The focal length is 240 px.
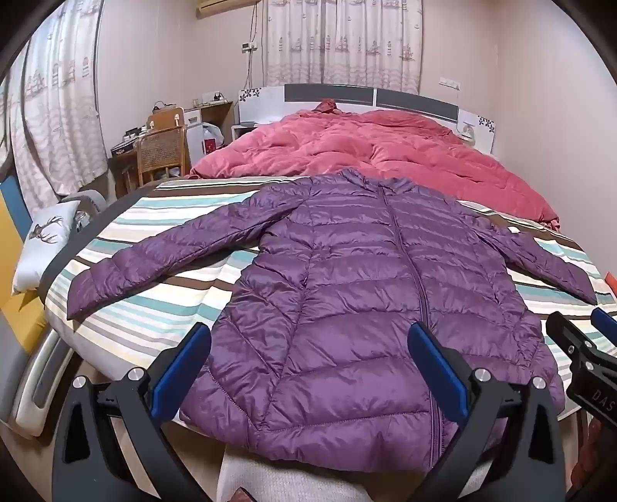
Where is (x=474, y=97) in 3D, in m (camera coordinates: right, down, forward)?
(1.884, -1.823, 1.702)

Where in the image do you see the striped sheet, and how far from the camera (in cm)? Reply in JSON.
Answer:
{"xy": [154, 305], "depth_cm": 27.5}

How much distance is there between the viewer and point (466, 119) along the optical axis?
6.010ft

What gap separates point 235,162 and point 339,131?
2.089 feet

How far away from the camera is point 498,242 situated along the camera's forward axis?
356 mm

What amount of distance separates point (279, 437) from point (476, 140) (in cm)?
298.9

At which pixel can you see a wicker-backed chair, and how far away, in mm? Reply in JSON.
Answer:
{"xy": [162, 155], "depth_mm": 1218}

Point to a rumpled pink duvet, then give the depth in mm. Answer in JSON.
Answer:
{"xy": [386, 155], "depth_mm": 851}

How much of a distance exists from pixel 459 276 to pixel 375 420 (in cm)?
22.5

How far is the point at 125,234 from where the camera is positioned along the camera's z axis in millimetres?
420

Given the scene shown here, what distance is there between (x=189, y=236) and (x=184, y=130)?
1.181 m

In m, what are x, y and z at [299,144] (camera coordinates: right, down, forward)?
(-0.038, -0.495, 0.952)

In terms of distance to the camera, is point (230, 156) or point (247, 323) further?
point (230, 156)

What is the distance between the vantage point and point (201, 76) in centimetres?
202.8

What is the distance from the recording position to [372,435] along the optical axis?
0.470 feet

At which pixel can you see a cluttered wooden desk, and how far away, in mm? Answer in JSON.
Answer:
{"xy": [127, 149], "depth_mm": 1297}

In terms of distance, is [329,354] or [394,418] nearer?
[394,418]

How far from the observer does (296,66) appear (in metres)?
1.878

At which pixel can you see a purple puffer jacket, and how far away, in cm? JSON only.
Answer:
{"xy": [359, 294], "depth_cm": 25.6}

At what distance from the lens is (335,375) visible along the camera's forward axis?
0.599 feet

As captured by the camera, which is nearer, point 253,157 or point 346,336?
point 346,336

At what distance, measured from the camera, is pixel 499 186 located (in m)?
0.807
